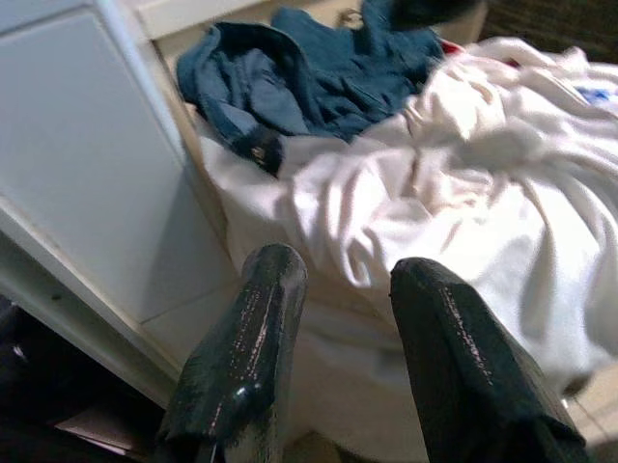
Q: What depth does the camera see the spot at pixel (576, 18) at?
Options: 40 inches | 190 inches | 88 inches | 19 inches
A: 19 inches
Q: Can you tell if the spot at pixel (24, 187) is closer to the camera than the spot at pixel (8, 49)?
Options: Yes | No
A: No
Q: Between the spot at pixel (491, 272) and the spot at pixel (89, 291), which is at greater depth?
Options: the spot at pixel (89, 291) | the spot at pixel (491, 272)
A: the spot at pixel (89, 291)
